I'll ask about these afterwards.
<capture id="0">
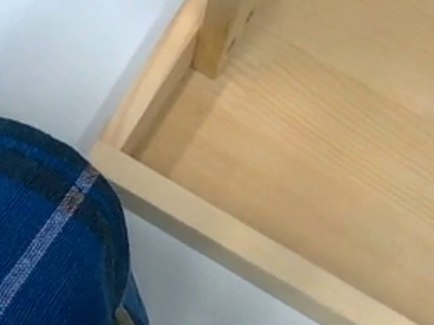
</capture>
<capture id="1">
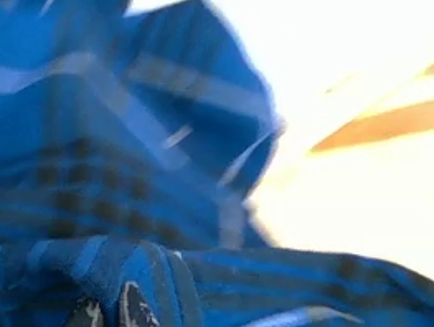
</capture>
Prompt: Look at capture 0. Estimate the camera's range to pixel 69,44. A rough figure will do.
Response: 403 millimetres

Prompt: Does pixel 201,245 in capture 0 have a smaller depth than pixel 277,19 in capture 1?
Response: yes

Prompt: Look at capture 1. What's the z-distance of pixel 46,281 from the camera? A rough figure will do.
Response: 135 millimetres

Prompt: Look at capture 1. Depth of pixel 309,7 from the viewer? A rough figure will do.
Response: 439 millimetres

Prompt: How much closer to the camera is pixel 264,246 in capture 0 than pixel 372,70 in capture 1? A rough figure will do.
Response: 61 millimetres

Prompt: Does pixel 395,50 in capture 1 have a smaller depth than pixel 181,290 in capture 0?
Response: no

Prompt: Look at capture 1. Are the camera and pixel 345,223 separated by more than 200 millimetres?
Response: yes

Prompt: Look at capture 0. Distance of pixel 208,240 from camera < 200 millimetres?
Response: no

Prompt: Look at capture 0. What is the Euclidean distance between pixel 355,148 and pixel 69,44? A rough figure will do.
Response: 182 millimetres

